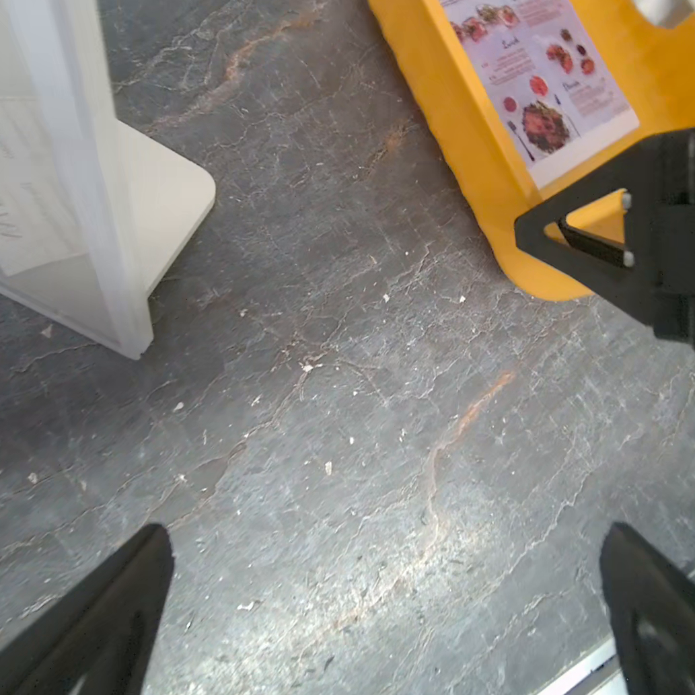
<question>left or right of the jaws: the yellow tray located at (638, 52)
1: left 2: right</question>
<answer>2</answer>
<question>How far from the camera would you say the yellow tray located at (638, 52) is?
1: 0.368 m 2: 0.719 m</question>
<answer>1</answer>
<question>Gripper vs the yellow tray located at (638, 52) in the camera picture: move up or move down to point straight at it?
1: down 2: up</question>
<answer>2</answer>
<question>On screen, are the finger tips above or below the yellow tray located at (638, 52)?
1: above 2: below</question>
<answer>2</answer>
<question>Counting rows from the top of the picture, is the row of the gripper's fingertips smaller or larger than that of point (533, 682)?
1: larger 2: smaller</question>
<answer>2</answer>
